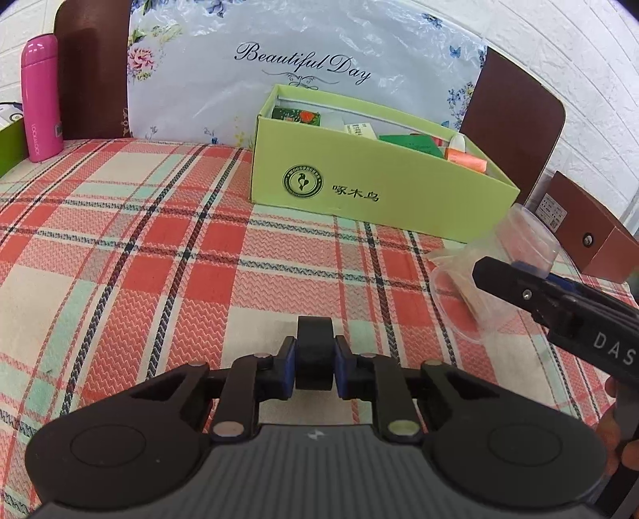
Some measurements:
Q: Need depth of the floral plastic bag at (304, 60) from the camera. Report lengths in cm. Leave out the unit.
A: 30.3
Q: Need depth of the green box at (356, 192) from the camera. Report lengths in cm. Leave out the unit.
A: 27.0
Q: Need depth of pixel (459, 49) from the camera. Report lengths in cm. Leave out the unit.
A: 28.3
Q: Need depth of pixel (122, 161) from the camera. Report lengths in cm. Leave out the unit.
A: 28.8
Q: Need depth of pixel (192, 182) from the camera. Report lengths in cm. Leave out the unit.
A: 27.8
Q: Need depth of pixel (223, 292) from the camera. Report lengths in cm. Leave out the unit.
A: 20.0
